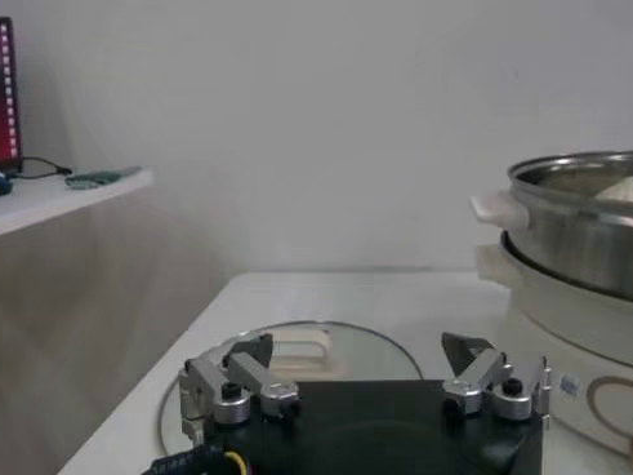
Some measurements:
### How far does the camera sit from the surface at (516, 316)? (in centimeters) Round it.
approximately 40cm

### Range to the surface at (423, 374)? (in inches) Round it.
approximately 19in

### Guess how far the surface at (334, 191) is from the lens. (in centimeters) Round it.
approximately 74cm

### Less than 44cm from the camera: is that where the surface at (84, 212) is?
no

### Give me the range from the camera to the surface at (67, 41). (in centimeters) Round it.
approximately 74cm

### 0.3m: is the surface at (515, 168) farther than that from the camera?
yes

